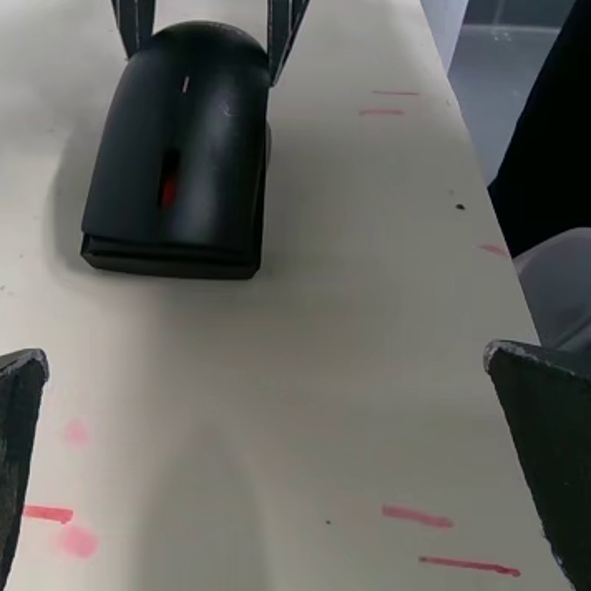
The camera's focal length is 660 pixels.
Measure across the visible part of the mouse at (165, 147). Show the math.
Actual size ≈ 5.7 cm
Edges: (100, 142), (268, 156)
Apparent size = √((268 - 100)² + (156 - 142)²) = 169 px
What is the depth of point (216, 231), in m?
0.195
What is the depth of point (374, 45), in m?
0.346
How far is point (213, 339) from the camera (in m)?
0.196
